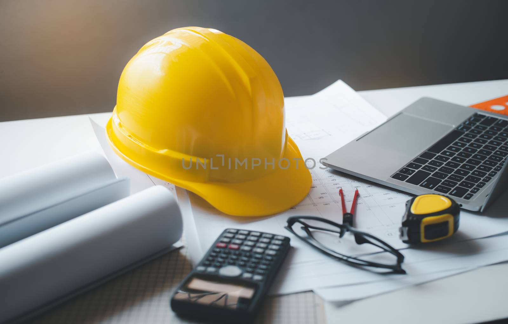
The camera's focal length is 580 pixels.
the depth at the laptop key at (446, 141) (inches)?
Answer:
34.0 inches
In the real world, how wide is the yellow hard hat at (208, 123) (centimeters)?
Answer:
19.7 centimeters
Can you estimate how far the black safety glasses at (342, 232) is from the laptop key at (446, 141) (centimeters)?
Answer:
29.9 centimeters
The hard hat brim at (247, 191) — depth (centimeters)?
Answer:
72.6 centimeters
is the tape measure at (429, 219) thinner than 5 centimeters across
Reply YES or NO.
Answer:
NO
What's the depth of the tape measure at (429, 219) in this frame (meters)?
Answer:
0.630 meters
